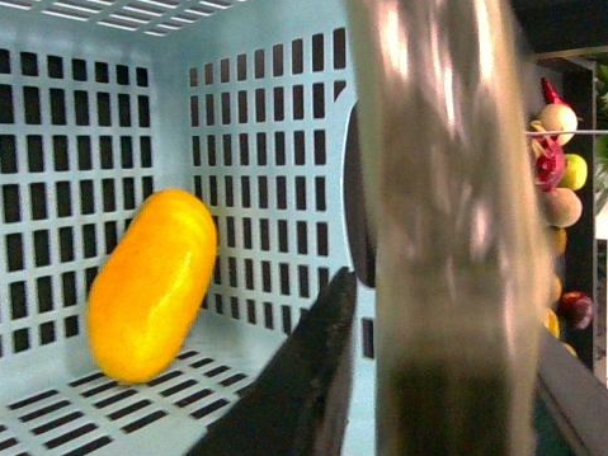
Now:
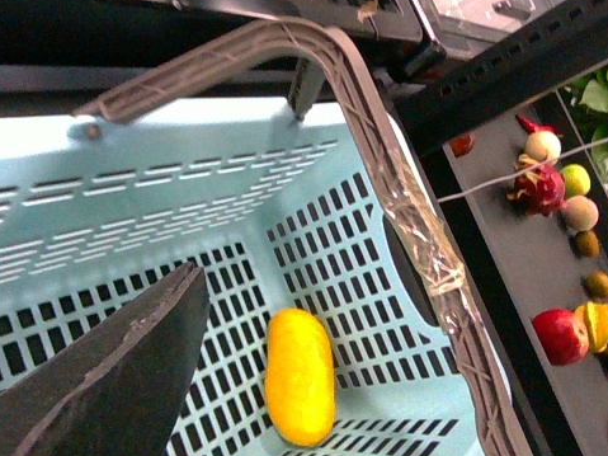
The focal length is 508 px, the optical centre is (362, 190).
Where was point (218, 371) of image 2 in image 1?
[40, 233]
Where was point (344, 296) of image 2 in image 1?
[260, 197]
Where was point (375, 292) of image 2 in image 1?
[302, 208]
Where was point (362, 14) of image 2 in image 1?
out of view
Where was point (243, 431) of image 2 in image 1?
[49, 324]
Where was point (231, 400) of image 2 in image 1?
[46, 278]
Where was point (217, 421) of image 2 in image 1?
[10, 300]
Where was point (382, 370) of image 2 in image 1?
[274, 312]
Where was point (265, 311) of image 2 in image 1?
[148, 176]
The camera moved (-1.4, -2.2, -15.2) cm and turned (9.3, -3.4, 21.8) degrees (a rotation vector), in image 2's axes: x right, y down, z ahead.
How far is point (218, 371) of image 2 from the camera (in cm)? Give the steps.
In image 1: (40, 233)
Lens distortion: small
Corrected for the turn = (40, 233) rotated by (-9.3, 3.4, -21.8) degrees = (121, 427)
Shift in x = 121 - 218 = -97 px
Pixels from centre = 121 - 362 = -241 px
Depth = (focal length × move right - pixels from centre × move ahead) / shift = (508 × (-1.4) - (-241) × (-15.2)) / (-97) = (-711.2 - 3663.2) / (-97) = -4374.4 / (-97) = 45.1 cm
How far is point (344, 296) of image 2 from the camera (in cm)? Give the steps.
In image 1: (260, 197)
Lens distortion: small
Corrected for the turn = (260, 197) rotated by (-9.3, 3.4, -21.8) degrees = (314, 310)
Shift in x = 314 - 344 = -30 px
Pixels from centre = 314 - 362 = -48 px
Depth = (focal length × move right - pixels from centre × move ahead) / shift = (508 × (-1.4) - (-48) × (-15.2)) / (-30) = (-711.2 - 729.6) / (-30) = -1440.8 / (-30) = 48.0 cm
